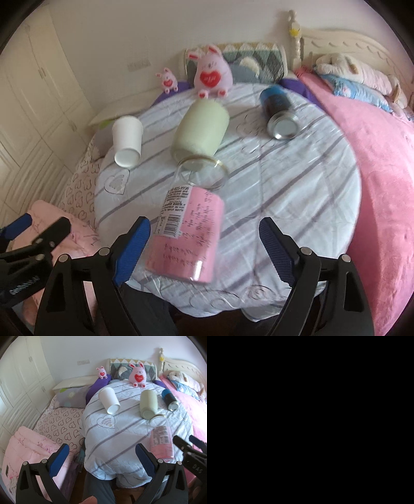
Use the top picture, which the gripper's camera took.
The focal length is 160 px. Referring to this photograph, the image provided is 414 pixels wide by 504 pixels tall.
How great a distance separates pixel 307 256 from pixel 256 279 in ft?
0.339

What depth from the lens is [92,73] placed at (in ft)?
3.799

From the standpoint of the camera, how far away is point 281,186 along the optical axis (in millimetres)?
203

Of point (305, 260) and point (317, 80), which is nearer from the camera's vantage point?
point (305, 260)

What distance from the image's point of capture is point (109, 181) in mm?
281

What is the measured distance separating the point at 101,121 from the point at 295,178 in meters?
1.615

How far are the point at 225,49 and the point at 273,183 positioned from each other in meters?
1.071

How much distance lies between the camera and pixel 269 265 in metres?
0.145

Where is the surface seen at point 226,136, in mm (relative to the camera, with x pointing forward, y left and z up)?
(290, -42, 76)

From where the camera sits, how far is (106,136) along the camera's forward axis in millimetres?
1060

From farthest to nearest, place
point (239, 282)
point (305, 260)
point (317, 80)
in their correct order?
point (317, 80) > point (239, 282) > point (305, 260)

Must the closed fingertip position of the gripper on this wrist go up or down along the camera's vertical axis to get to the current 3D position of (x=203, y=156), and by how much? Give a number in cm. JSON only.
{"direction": "up", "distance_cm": 6.1}

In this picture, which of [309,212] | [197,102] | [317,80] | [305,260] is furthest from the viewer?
[317,80]

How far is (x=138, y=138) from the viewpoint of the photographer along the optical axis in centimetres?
29.5

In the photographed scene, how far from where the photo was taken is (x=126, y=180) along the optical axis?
0.272 meters

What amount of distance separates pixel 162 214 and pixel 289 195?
0.159m

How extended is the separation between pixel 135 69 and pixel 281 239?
1.658m

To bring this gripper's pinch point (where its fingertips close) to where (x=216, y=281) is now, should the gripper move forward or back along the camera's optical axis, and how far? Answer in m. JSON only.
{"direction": "forward", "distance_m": 0.020}

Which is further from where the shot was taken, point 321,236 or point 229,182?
point 229,182

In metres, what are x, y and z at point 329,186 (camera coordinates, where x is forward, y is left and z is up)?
(0.181, -0.183, -0.014)

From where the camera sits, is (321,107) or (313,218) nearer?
(313,218)

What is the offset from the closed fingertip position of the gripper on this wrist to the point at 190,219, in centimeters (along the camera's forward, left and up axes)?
(0.7, 1.3, 0.0)

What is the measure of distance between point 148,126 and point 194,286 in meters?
0.365

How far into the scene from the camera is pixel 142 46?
0.956 metres

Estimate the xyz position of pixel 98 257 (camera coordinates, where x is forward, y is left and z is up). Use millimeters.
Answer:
(64, 56, -43)

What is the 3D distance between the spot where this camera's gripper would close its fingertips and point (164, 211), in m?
0.045

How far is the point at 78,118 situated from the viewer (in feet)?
4.580
